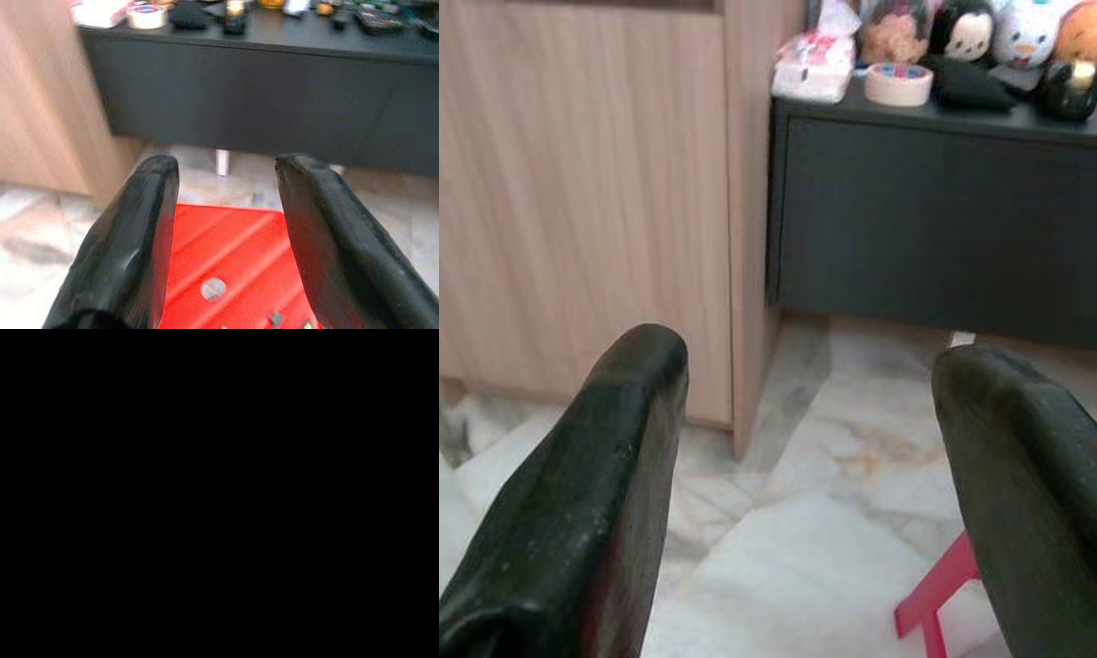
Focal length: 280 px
Operator: Depth of pixel <7, 92> from the viewer? Answer in m. Tell me briefly.
Robot: Around 0.636 m.
Operator: what depth is pixel <88, 138> at
Answer in m. Answer in a sentence.
Robot: I'd estimate 0.798 m.
Operator: I'm checking: pixel <342, 184> further than 0.1 m from the camera? (Y/N)
Robot: N.
Operator: Report the point-to-point distance between pixel <314, 311> and pixel <181, 148>. Answer in m. Tell me briefly.
Robot: Just about 1.139 m.
Operator: Tell me how far into the scene pixel <181, 148> sits, measured from the camera. Answer in m. Answer in a sentence.
Robot: It's 1.194 m away.
Operator: Depth to pixel <314, 311>, please. Answer in m. Tell me briefly.
Robot: Close to 0.075 m.
